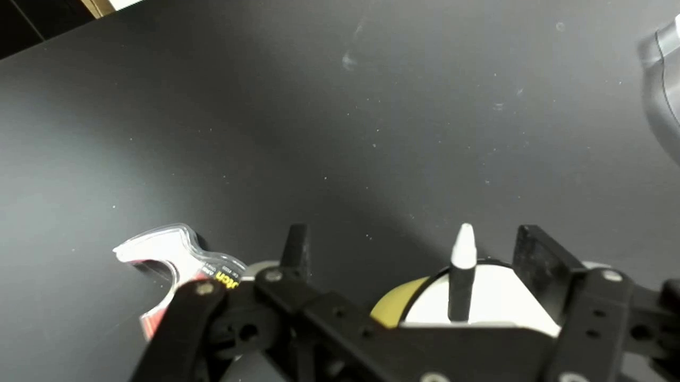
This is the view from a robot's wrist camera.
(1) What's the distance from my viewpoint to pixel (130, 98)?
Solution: The camera is 26.2cm from pixel (130, 98).
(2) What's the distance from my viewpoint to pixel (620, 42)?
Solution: The camera is 36.7cm from pixel (620, 42).
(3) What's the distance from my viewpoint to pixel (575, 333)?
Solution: The camera is 8.4cm from pixel (575, 333).
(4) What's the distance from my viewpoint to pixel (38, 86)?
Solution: The camera is 25.3cm from pixel (38, 86).
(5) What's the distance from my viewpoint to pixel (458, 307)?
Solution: The camera is 18.0cm from pixel (458, 307).
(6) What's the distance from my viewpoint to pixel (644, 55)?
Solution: The camera is 36.8cm from pixel (644, 55).
